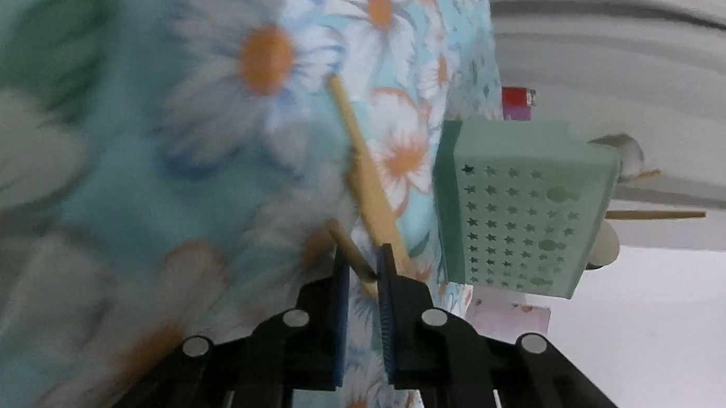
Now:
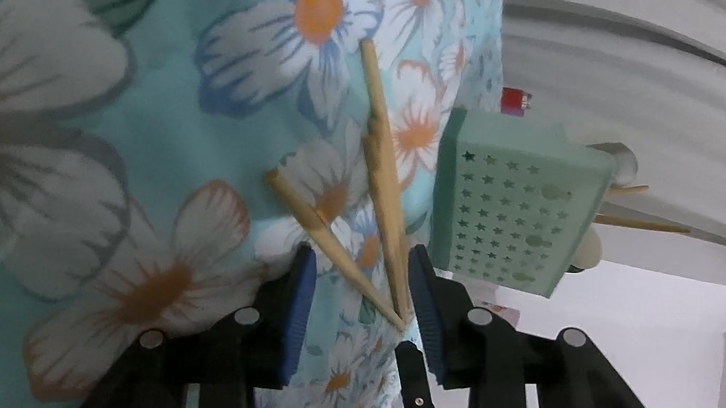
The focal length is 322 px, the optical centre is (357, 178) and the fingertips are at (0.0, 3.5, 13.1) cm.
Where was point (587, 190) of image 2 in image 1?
[594, 186]
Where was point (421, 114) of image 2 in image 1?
[405, 138]
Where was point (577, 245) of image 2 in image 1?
[591, 243]
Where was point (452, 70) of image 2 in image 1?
[435, 87]
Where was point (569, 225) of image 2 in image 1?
[581, 224]
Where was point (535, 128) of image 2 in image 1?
[535, 131]
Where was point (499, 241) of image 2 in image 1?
[512, 250]
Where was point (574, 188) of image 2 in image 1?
[580, 187]
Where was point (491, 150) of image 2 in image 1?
[490, 160]
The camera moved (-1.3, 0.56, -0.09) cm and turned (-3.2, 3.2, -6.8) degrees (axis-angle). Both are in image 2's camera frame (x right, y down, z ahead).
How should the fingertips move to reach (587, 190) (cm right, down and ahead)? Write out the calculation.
In image 1: (594, 186)
Lens distortion: noticeable, but triangulation still works here
Corrected for the turn = (594, 186) rotated by (3.2, -3.2, 6.8) degrees = (565, 194)
Shift in x = 565 - 587 = -22 px
Pixels from centre = 565 - 357 = 208 px
Depth = (focal length * move right - pixels from centre * move ahead) / shift = (322 * (-1.3) - 208 * (-0.09)) / (-22) = (-418.6 - (-18.72)) / (-22) = -399.88 / (-22) = 18.2 cm
Right of the camera ≈ 16.0 cm
Down from the camera ≈ 0.8 cm
Offset = (right, down, depth) - fingertips = (16.0, 0.8, 18.2) - (0.0, 3.5, 13.1) = (16.0, -2.7, 5.1) cm
Would the fingertips close on that exact spot? no
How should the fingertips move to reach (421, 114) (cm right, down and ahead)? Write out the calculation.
In image 1: (405, 138)
Lens distortion: small
Corrected for the turn = (405, 138) rotated by (3.2, -3.2, 6.8) degrees = (393, 125)
Shift in x = 393 - 421 = -28 px
Pixels from centre = 393 - 357 = 36 px
Depth = (focal length * move right - pixels from centre * move ahead) / shift = (322 * (-1.3) - 36 * (-0.09)) / (-28) = (-418.6 - (-3.24)) / (-28) = -415.36 / (-28) = 14.8 cm
Right of the camera = (x - centre x) * depth / focal length = (421 - 357) * 14.8 / 322 = 2.9 cm
Down from the camera = (y - centre y) * depth / focal length = (114 - 178) * 14.8 / 322 = -2.9 cm
Offset = (right, down, depth) - fingertips = (2.9, -2.9, 14.8) - (0.0, 3.5, 13.1) = (2.9, -6.4, 1.7) cm
Would the fingertips close on that exact spot? no
